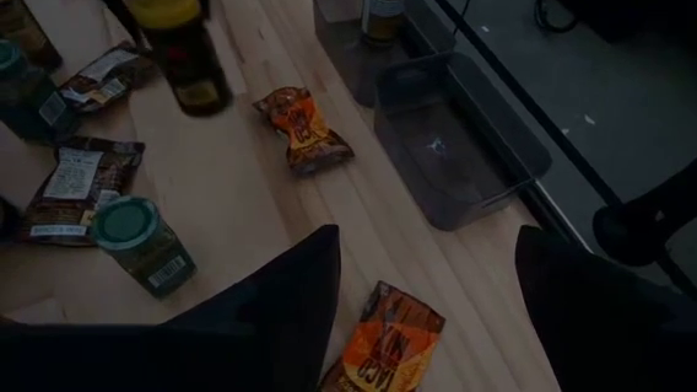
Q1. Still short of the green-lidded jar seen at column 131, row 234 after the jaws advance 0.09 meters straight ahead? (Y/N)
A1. Y

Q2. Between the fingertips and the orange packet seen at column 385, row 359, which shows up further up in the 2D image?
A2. the fingertips

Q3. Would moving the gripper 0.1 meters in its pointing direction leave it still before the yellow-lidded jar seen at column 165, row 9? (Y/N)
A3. Y

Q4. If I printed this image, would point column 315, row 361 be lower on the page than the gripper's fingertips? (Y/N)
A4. Y

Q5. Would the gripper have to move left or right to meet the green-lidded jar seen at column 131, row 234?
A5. left

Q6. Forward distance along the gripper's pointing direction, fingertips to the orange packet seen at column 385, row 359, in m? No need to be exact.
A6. 0.18 meters

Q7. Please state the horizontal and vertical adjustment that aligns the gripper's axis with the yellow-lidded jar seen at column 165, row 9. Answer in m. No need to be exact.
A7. left 0.18 meters, then up 0.07 meters

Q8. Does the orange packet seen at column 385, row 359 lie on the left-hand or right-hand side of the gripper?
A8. left

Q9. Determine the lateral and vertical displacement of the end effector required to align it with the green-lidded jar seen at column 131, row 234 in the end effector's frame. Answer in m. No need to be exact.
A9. left 0.20 meters, then down 0.08 meters

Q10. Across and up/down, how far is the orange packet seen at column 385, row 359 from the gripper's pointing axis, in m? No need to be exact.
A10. left 0.02 meters, then down 0.23 meters

